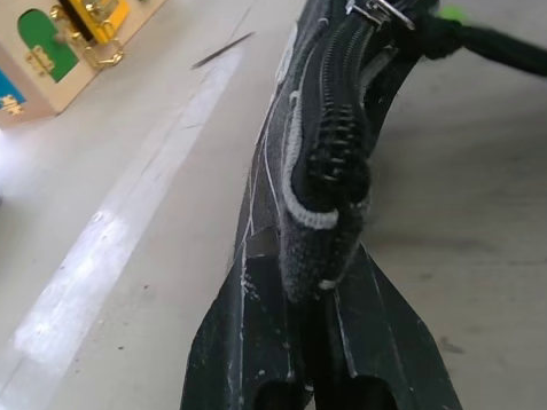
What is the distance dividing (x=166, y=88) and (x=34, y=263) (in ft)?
0.608

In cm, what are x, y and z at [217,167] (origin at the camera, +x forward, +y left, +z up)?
(26.9, 3.3, 2.2)

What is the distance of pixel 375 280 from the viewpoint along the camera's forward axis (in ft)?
0.235

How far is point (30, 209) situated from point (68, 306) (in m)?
0.132

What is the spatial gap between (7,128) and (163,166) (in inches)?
11.36

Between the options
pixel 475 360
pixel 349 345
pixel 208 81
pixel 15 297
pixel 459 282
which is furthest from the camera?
pixel 208 81

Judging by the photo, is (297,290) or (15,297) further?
(15,297)

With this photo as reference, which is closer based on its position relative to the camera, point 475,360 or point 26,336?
point 475,360

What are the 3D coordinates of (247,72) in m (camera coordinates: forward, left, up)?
(0.346, 0.020, 0.100)

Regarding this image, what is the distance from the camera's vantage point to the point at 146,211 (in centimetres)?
26.5

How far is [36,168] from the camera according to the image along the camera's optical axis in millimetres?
377

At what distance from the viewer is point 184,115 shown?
33.7cm

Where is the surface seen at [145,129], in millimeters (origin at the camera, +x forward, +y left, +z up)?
(345, 98, 57)

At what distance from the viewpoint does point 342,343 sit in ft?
0.201

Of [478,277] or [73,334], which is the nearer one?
[478,277]

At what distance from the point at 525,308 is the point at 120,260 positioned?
0.617 ft

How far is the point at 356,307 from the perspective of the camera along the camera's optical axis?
0.216 feet

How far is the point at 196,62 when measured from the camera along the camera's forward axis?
40.0cm

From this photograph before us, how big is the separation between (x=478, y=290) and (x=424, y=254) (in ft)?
0.078

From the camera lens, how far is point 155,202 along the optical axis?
26.8cm

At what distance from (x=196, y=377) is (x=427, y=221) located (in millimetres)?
142

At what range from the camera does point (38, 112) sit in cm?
45.5

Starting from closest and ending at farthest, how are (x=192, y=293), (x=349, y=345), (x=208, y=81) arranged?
(x=349, y=345) < (x=192, y=293) < (x=208, y=81)
